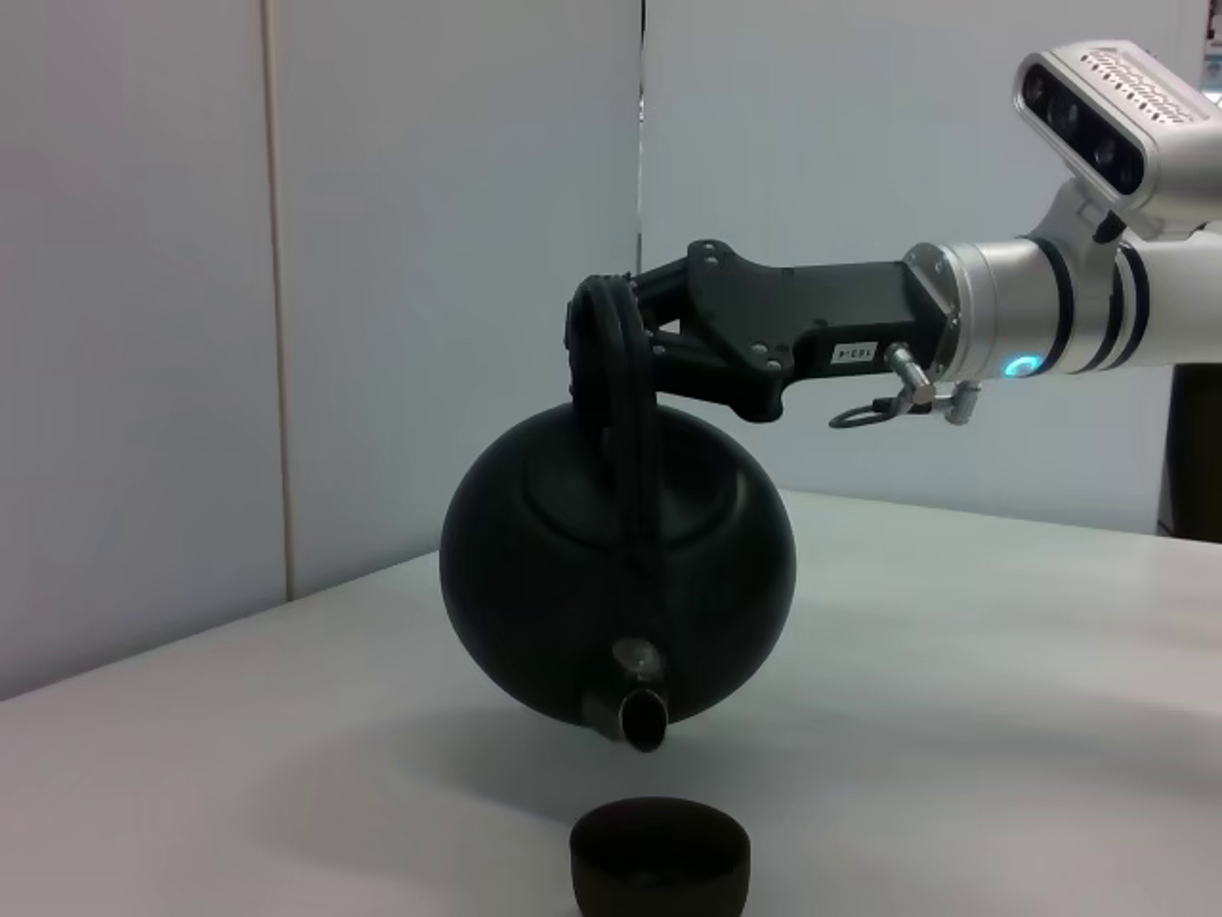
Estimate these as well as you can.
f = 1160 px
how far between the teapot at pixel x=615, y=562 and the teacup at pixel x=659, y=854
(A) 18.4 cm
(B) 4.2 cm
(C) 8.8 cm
(C) 8.8 cm
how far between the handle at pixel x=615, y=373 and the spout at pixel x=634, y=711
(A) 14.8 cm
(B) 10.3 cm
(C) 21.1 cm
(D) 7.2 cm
(B) 10.3 cm
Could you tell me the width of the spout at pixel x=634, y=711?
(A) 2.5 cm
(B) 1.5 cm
(B) 1.5 cm
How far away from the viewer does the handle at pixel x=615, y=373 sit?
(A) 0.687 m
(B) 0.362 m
(B) 0.362 m
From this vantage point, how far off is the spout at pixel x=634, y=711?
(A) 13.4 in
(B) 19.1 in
(A) 13.4 in
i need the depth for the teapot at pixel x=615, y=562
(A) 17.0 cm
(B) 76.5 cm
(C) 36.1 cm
(C) 36.1 cm
